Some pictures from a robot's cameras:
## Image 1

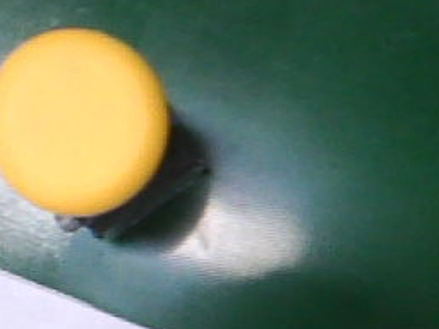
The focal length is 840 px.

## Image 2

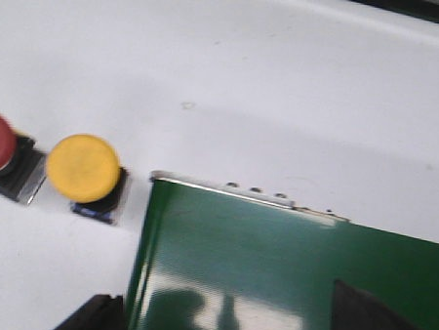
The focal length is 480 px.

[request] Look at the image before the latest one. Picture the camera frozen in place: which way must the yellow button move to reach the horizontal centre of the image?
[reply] right
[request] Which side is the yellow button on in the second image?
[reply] left
